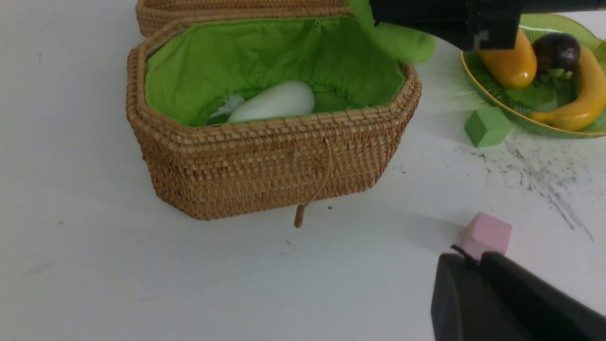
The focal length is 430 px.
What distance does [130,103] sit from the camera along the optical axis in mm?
362

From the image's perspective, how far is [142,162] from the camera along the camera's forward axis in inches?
18.36

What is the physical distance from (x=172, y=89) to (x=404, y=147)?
269mm

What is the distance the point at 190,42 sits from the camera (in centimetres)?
43.3

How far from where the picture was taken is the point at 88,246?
40.2 centimetres

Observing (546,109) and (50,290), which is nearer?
(50,290)

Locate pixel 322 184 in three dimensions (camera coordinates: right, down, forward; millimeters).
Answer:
(15, 8, 407)

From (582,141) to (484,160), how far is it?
0.468 ft

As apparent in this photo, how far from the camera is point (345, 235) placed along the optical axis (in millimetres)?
435

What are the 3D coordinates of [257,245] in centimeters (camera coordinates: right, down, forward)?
(-4.8, 6.8, 42.2)

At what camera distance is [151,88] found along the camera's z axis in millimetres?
398

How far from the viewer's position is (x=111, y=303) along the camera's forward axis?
37.4 cm

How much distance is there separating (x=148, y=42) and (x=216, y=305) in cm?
25.0

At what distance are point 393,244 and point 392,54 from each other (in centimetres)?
18.5

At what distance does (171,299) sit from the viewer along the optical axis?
0.38m

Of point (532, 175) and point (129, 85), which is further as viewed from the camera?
point (532, 175)

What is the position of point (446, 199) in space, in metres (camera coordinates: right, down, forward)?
(0.154, 0.026, 0.470)

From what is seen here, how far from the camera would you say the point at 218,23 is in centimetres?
43.6

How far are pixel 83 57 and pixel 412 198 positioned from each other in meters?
0.45

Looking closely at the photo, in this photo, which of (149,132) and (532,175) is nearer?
(149,132)

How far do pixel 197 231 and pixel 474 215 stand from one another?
0.29 m
